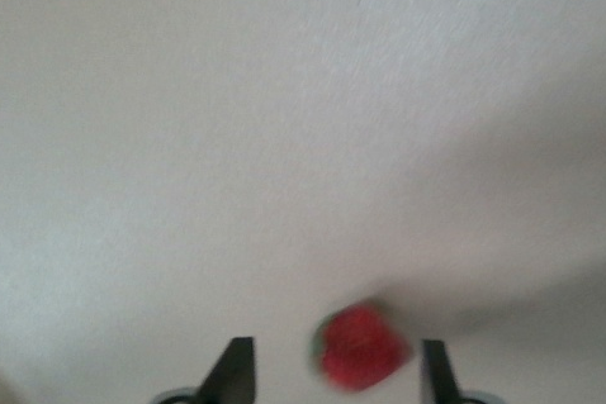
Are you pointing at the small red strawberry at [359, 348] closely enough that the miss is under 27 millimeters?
yes

